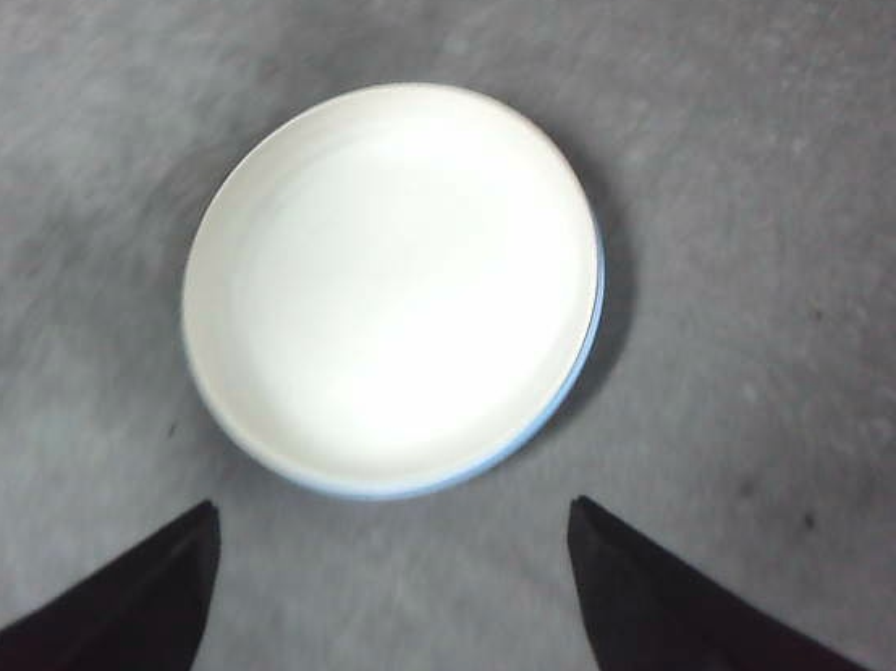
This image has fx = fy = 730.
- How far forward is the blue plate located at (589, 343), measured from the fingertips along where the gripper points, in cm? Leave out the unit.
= 18.0
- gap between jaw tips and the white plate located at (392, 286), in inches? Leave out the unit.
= 9.9
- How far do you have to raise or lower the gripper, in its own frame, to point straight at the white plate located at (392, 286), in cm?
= down 3.1
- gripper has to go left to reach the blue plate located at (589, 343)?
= no
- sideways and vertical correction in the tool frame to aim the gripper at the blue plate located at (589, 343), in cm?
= right 8.2, then down 3.6
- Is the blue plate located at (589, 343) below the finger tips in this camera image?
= no
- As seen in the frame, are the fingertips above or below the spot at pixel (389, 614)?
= above
